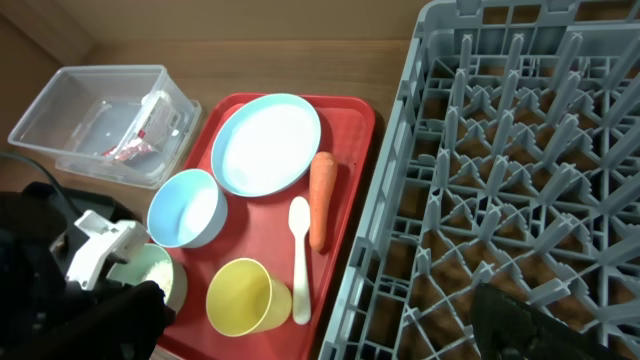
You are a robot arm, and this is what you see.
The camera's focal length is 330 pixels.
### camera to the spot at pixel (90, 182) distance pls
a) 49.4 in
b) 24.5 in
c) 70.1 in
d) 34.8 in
b

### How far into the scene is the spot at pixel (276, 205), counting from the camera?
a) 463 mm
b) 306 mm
a

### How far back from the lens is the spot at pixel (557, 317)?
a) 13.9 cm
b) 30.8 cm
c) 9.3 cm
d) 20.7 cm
b

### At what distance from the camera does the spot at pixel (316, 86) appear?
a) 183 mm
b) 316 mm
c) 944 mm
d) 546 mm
d

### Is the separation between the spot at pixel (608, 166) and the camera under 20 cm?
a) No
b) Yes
a

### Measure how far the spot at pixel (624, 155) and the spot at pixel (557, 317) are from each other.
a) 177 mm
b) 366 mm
a

